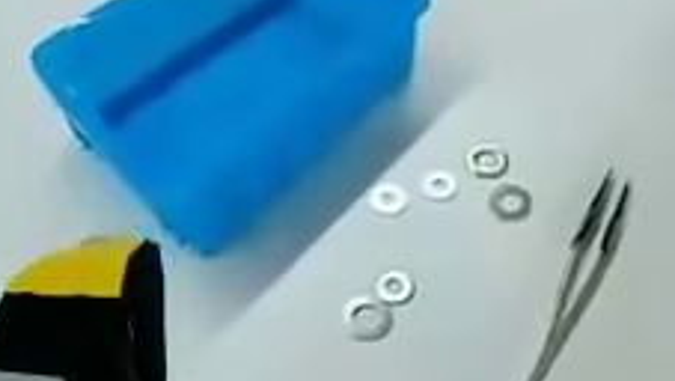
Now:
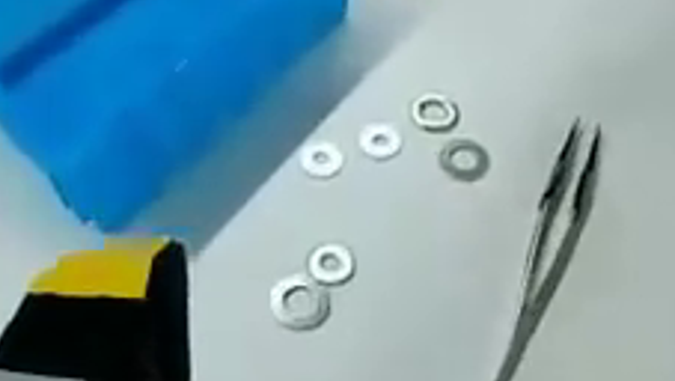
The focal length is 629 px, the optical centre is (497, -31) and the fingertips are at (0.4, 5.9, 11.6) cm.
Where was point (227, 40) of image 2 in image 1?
[312, 100]
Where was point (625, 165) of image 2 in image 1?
[652, 211]
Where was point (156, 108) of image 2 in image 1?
[246, 153]
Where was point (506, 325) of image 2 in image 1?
[536, 345]
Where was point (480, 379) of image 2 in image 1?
out of view
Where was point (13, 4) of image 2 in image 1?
[115, 55]
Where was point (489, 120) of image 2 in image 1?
[534, 168]
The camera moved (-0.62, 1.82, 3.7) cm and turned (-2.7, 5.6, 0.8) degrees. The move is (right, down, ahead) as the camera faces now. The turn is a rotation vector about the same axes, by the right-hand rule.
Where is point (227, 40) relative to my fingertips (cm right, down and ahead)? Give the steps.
Match in image 1: (312, 100)
Lens distortion: too large to triangulate
Depth by eye ≈ 20.3 cm
Right of the camera ≈ -9.4 cm
Down from the camera ≈ 2.4 cm
From the fingertips = (right, down, depth) - fingertips = (-9.4, 2.4, 20.3) - (0.4, 5.9, 11.6) = (-9.8, -3.5, 8.7) cm
Is that point where the fingertips would close? no
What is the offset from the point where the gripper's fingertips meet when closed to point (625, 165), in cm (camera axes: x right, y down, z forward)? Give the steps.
Match in image 1: (652, 211)
Lens distortion: too large to triangulate
Depth by eye ≈ 24.4 cm
Right of the camera ≈ 5.3 cm
Down from the camera ≈ 8.0 cm
From the fingertips = (right, down, depth) - fingertips = (5.3, 8.0, 24.4) - (0.4, 5.9, 11.6) = (4.9, 2.1, 12.8) cm
Is that point where the fingertips would close? no
